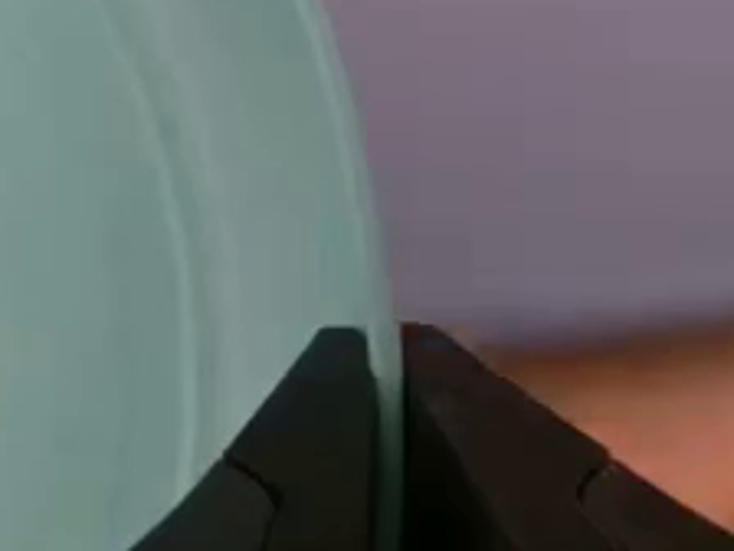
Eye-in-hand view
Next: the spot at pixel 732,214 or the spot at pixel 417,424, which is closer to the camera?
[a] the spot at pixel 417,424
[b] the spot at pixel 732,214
a
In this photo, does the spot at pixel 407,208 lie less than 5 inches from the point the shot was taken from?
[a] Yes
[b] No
b
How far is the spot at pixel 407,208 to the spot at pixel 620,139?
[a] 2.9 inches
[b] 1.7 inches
b
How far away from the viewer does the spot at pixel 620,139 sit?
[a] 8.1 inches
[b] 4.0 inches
a
